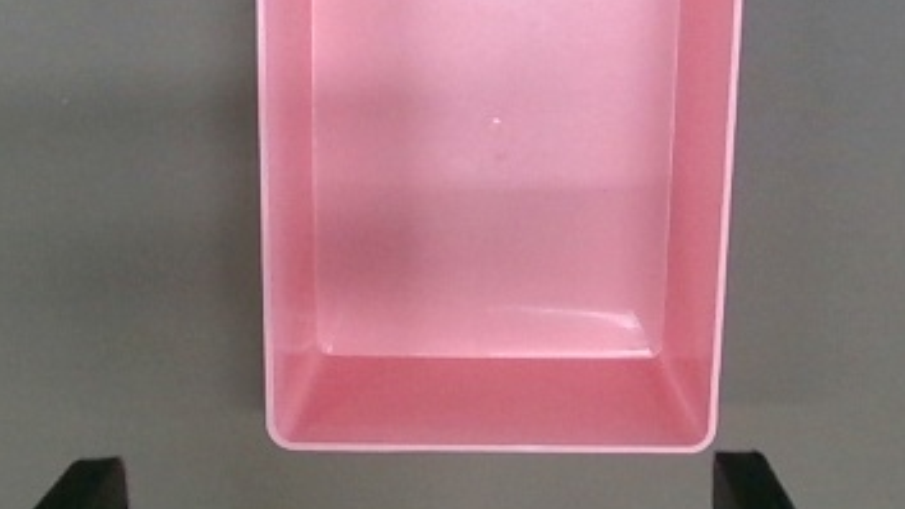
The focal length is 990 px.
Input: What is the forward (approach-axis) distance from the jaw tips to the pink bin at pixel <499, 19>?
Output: 43.6 centimetres
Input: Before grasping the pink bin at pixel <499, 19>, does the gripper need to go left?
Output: No
